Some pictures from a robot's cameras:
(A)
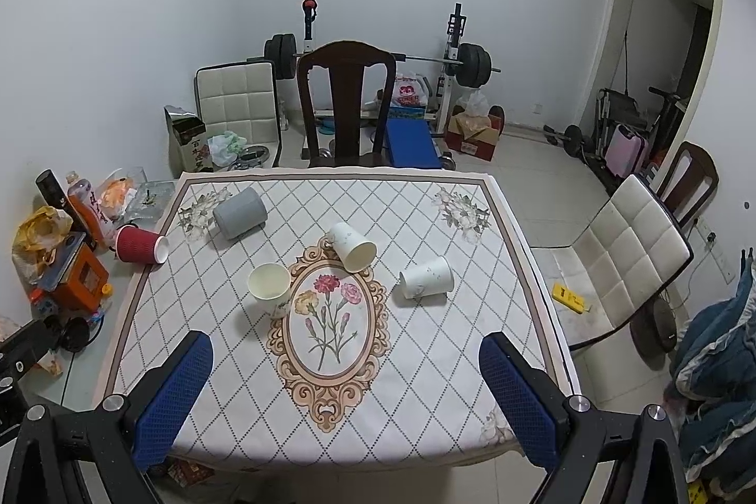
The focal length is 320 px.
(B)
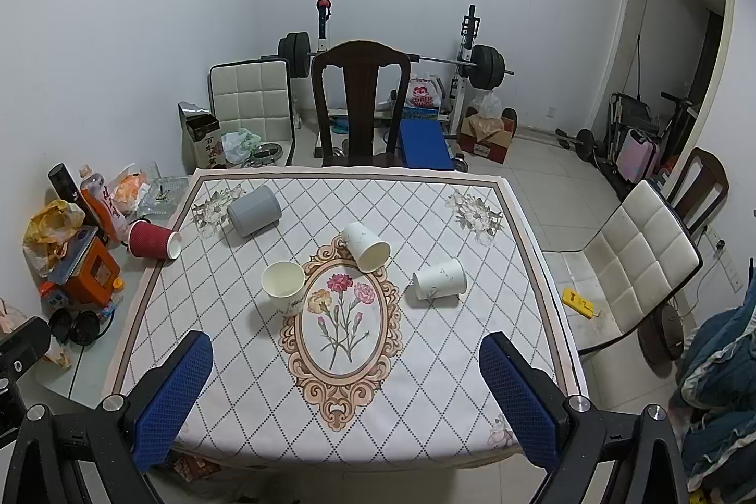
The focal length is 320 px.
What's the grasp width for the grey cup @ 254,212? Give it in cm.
Something like 11.1 centimetres.
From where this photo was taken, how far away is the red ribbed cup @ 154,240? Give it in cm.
Maybe 61.8 centimetres.
